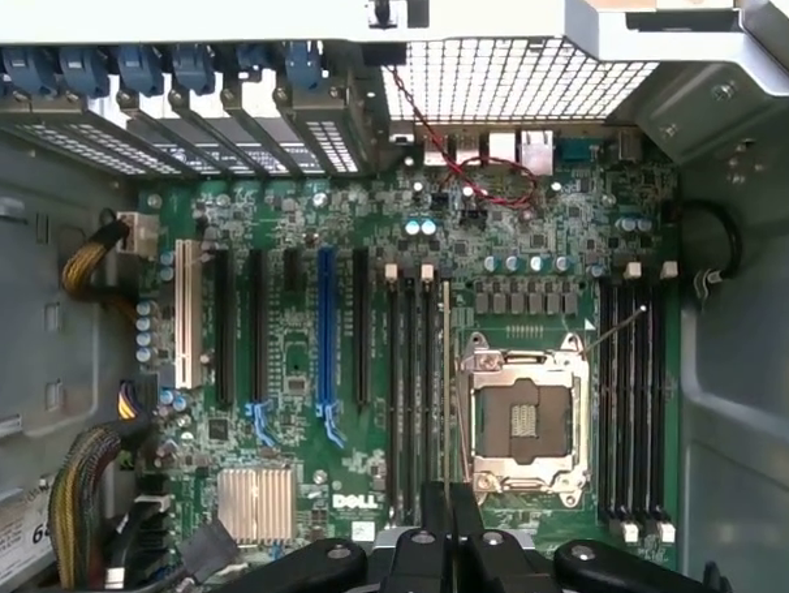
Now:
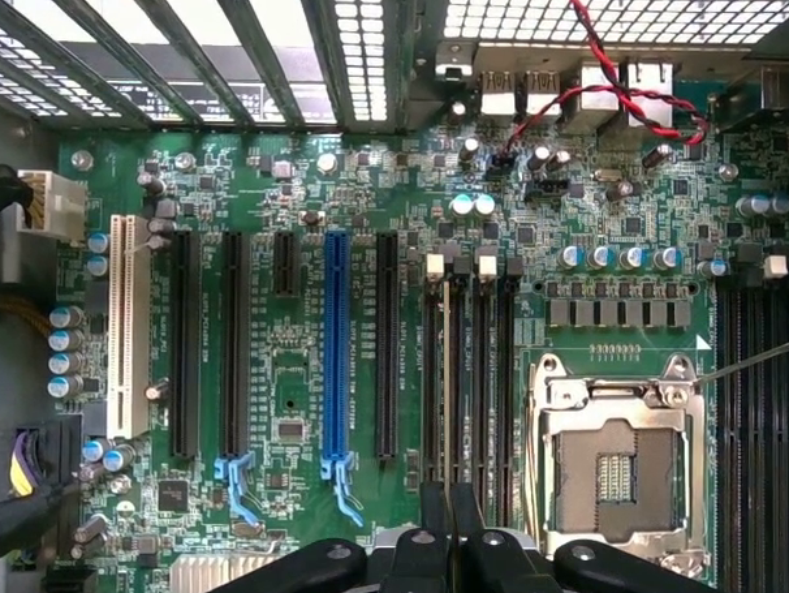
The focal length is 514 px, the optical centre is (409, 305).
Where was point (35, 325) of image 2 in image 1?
[127, 313]
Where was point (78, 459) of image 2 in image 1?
[156, 403]
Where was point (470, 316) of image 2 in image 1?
[420, 306]
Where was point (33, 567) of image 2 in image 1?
[132, 468]
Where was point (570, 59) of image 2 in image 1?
[481, 129]
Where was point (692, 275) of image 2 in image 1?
[582, 275]
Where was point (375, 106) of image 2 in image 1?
[348, 165]
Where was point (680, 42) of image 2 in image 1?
[553, 117]
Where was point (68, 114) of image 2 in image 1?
[146, 172]
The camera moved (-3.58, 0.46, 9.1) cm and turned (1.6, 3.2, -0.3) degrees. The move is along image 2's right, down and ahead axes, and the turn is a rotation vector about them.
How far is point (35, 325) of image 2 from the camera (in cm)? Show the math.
In image 1: (127, 313)
Lens distortion: small
With the camera's turn undone = (127, 313) rotated by (-1.6, -3.2, 0.3) degrees = (88, 326)
Shift in x = 88 - 35 = 53 px
Pixels from centre = 88 - 409 = -321 px
Depth = (focal length * move right - pixels from centre * move ahead) / shift = (514 * (-3.58) - (-321) * 9.1) / 53 = (-1840.12 - (-2921.1)) / 53 = 1080.98 / 53 = 20.4 cm
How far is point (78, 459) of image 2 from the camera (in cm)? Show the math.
In image 1: (156, 403)
Lens distortion: small
With the camera's turn undone = (156, 403) rotated by (-1.6, -3.2, 0.3) degrees = (117, 420)
Shift in x = 117 - 78 = 39 px
Pixels from centre = 117 - 409 = -292 px
Depth = (focal length * move right - pixels from centre * move ahead) / shift = (514 * (-3.58) - (-292) * 9.1) / 39 = (-1840.12 - (-2657.2)) / 39 = 817.08 / 39 = 21.0 cm
